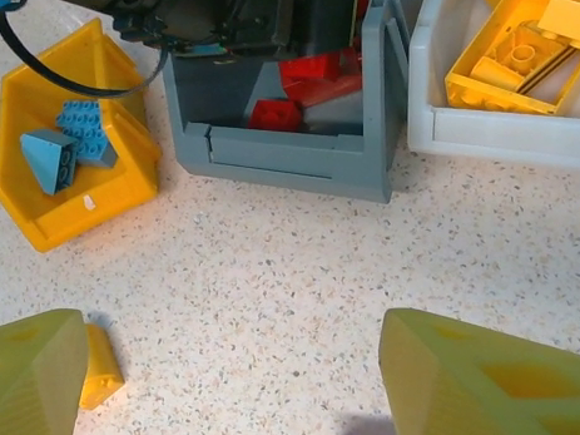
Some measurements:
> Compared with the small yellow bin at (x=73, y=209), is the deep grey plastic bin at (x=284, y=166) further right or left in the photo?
right
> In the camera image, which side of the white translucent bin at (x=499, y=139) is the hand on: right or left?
left
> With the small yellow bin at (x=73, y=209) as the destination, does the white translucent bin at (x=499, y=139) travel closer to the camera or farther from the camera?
farther
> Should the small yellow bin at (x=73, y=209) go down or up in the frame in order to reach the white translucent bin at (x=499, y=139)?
up
